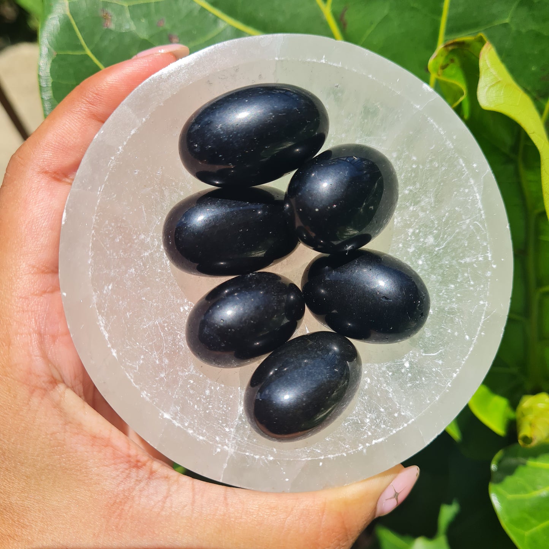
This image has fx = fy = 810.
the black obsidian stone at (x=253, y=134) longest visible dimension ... 3 cm
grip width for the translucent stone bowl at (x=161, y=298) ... 11 cm
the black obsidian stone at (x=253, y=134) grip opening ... 2 cm
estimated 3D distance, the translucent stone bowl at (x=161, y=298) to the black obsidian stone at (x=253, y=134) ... 5 cm
